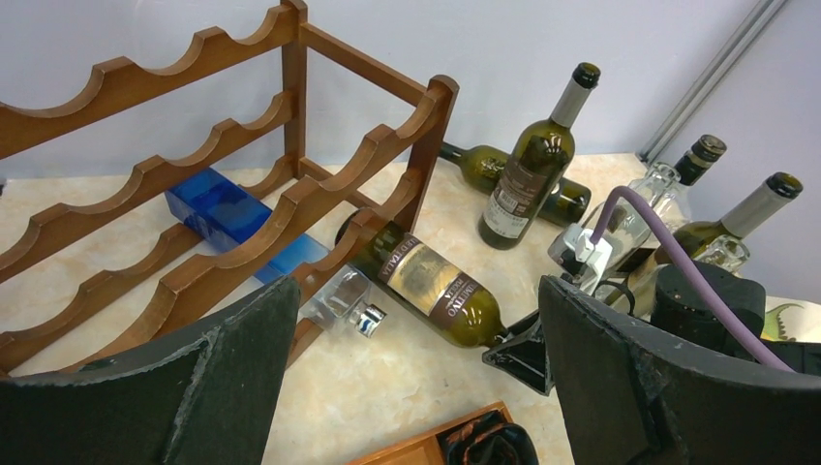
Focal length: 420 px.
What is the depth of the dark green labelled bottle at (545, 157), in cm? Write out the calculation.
Real span ≈ 7.1 cm
Edge pixels: (518, 140), (565, 169)
Span in the image = √((565 - 518)² + (169 - 140)²) = 55 px
Depth = focal length × real span / span in the image = 420 × 7.1 / 55 = 54.2 cm
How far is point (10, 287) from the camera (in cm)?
46.7
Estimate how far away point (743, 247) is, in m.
0.442
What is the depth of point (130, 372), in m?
0.068
